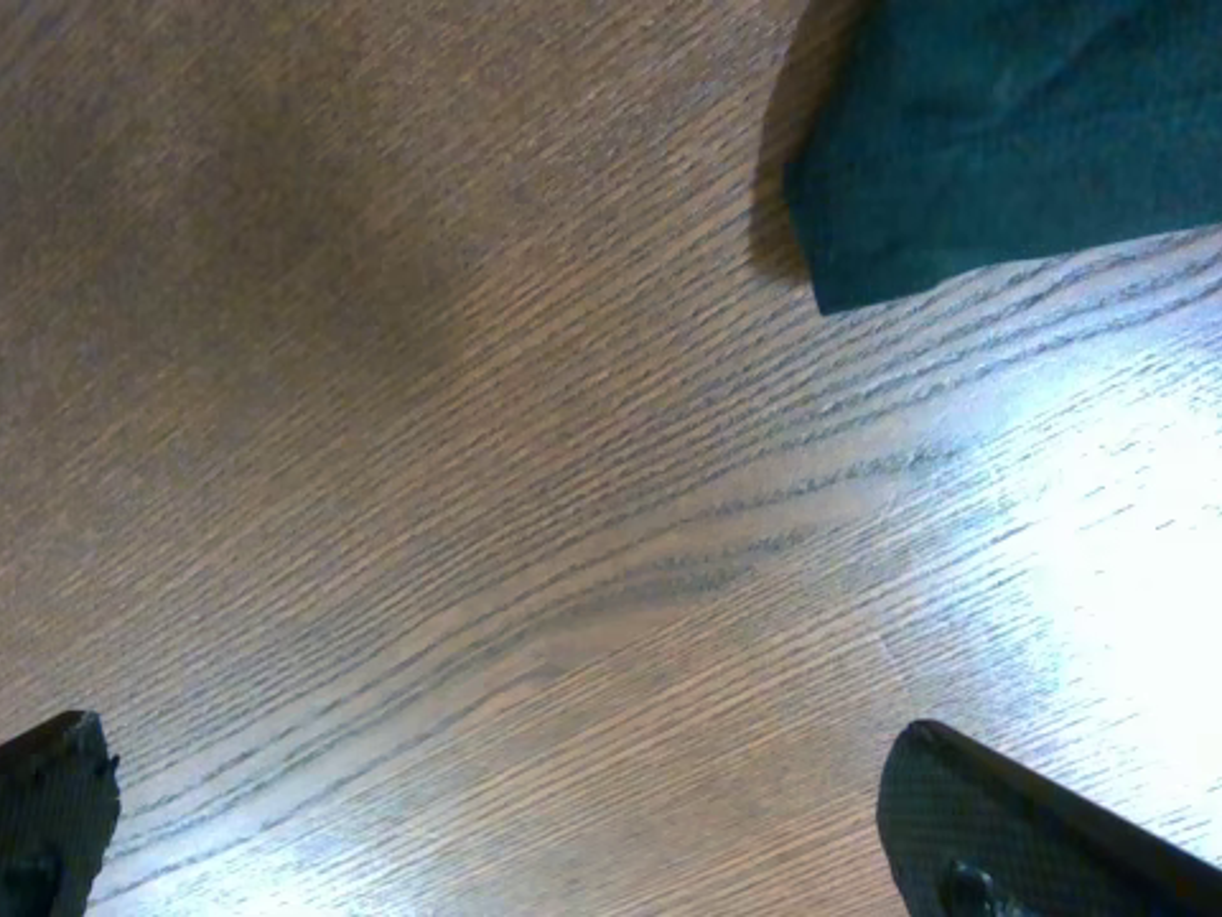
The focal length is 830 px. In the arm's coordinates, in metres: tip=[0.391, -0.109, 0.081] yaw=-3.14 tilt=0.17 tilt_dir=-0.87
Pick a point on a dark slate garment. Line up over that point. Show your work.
Dark slate garment: pixel (1045, 128)
Where the gripper would land: (543, 496)
Gap right in the image ≈ 0.085 m
Gap up in the image ≈ 0.075 m
Image right, in the arm's axes = (cos(yaw), sin(yaw)) = (cos(-3.14), sin(-3.14)) = (-1.000, -0.002)
Image up, in the arm's axes = (-sin(yaw), cos(yaw)) = (0.002, -1.000)
Move = gap right · image right + gap up · image up = 0.085 · (-1.000, -0.002) + 0.075 · (0.002, -1.000) = (-0.085, -0.075) m
Target = tip + move = (0.391, -0.109) + (-0.085, -0.075) = (0.306, -0.184) m
Distance to move = √((-0.085)² + (-0.075)²) = 0.113 m
Lined up before moving (within 0.02 m)? 0.113 ≥ 0.02, so no
